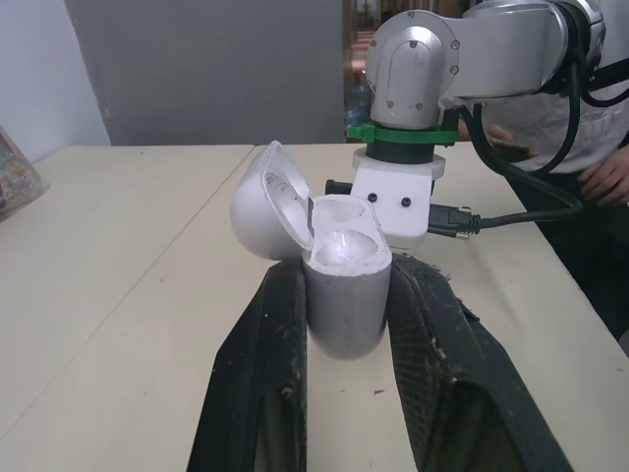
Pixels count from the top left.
Q1. Which of the point at (306, 273) and the point at (358, 136) is at the greater distance from the camera?
A1. The point at (358, 136).

Q2. Which of the point at (323, 232) and the point at (29, 186) is at the greater distance from the camera?
A2. The point at (29, 186).

Q3. Which of the point at (4, 141) and the point at (511, 301) is at the greater distance from the camera?
A3. The point at (4, 141).

